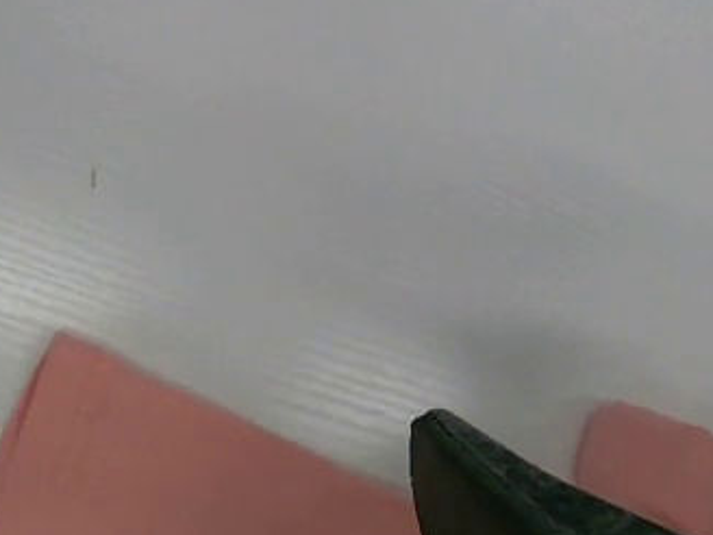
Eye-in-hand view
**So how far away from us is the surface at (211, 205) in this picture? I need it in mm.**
~343 mm

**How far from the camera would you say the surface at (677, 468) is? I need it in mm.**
~389 mm

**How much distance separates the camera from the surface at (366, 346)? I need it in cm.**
~35.6 cm

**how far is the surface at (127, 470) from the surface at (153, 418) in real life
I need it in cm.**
~2.3 cm

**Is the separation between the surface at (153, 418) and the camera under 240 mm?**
no

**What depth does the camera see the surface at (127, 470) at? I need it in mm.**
~321 mm

